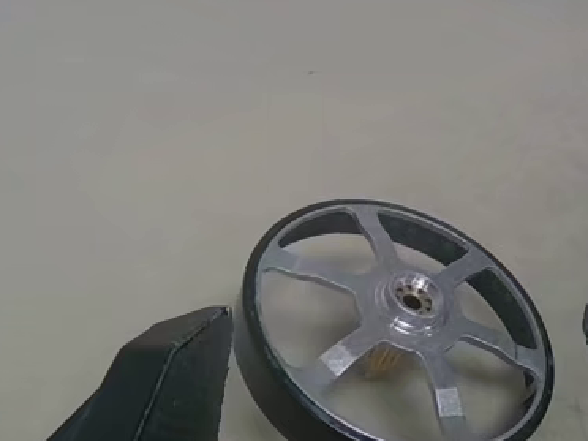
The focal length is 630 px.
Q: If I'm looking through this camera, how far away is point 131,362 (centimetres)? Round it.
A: 7 centimetres
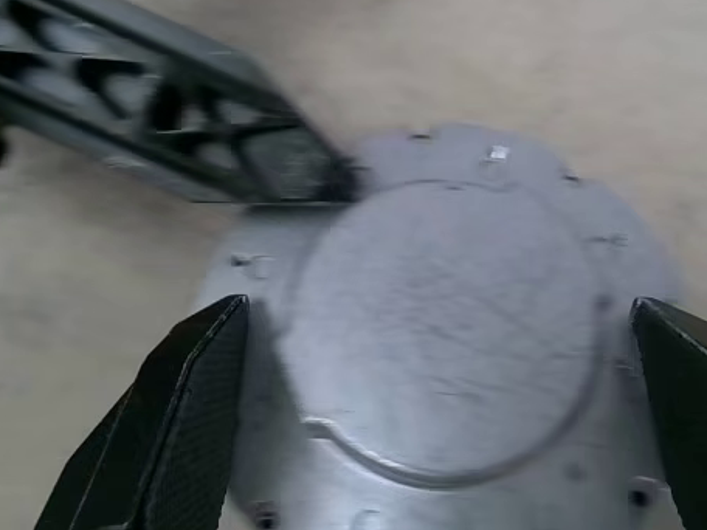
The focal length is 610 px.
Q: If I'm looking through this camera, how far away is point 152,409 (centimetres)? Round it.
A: 7 centimetres
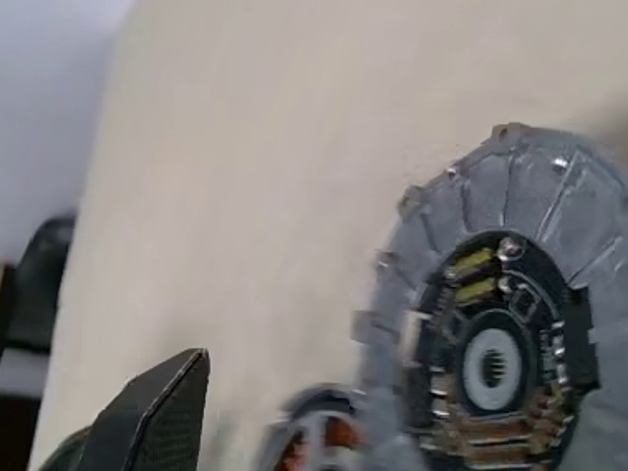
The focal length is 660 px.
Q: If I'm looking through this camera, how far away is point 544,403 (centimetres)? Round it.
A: 9 centimetres
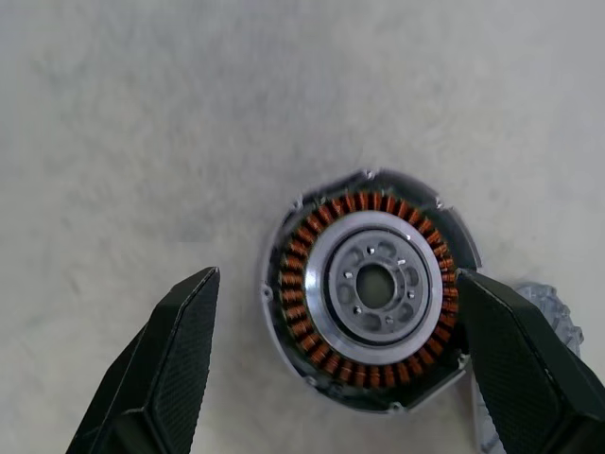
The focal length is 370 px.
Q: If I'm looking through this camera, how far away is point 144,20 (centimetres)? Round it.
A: 17 centimetres
